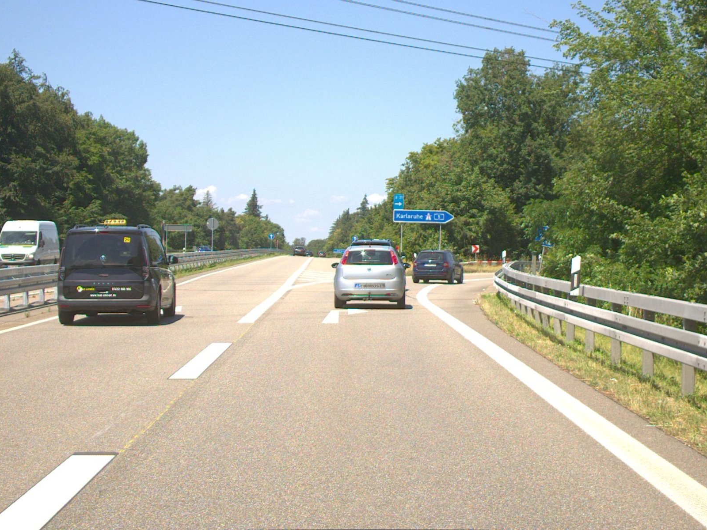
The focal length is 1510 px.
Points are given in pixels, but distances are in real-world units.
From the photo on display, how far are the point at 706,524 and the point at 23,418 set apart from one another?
674 cm

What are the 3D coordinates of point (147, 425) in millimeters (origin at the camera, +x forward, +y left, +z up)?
(12604, 1708, -1327)

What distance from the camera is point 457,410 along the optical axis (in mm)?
13794

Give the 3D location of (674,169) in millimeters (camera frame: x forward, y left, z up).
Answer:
(33316, -7061, 2096)

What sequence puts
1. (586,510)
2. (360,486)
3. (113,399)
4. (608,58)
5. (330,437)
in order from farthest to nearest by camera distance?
(608,58) > (113,399) > (330,437) > (360,486) > (586,510)

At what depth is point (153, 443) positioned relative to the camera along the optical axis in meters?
11.6

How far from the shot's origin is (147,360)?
1945 centimetres

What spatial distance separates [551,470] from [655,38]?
23.9m

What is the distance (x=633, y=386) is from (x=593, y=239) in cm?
1963

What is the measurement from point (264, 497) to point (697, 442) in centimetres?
409

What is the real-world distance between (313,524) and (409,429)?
13.6 ft

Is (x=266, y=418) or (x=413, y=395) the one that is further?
(x=413, y=395)

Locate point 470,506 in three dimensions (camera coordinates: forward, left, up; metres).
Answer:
(8.91, -0.69, -1.41)

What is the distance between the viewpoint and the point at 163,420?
42.4ft

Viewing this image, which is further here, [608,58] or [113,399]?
[608,58]

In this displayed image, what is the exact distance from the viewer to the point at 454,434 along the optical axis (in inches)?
473

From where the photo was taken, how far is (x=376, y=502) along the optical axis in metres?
8.89

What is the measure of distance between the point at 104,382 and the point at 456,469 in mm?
6971

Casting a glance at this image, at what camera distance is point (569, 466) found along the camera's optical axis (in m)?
10.4

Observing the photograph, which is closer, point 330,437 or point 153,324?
point 330,437

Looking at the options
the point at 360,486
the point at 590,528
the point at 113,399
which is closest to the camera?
the point at 590,528

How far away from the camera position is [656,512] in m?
8.51

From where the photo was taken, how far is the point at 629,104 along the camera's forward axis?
32259 mm
